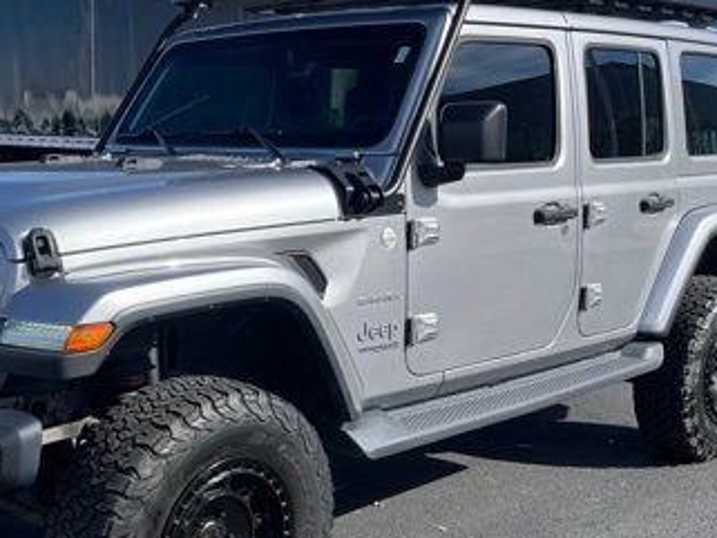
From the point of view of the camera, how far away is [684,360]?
561 cm

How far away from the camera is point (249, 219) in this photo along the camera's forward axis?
3.66 metres

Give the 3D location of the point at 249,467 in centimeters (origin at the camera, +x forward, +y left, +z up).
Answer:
(350, 32, -59)

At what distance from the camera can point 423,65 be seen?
431 centimetres

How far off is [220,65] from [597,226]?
1.72 metres

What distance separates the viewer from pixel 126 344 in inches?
140

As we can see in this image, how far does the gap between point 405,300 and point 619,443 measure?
2613 mm

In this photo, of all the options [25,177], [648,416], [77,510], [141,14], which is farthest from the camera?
[141,14]

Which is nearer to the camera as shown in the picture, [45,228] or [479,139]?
[45,228]

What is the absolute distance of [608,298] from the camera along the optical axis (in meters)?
5.27

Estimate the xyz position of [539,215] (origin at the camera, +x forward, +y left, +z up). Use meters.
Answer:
(4.76, -0.71, 0.21)

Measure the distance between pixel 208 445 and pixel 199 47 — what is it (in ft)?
7.46

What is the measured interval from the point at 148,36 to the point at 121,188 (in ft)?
34.4

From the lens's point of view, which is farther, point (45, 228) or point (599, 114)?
point (599, 114)

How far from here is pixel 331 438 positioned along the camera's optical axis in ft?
13.6

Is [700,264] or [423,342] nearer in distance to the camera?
[423,342]

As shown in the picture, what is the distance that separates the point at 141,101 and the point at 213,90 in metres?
0.45

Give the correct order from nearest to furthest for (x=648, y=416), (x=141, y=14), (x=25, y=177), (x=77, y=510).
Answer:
(x=77, y=510)
(x=25, y=177)
(x=648, y=416)
(x=141, y=14)

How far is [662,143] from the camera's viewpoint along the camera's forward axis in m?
5.61

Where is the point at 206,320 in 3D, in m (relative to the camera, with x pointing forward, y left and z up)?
(3.91, 0.50, -0.17)

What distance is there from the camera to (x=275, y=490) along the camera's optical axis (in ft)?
11.8

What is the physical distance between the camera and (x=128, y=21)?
1382 cm

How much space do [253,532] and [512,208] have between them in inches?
66.8
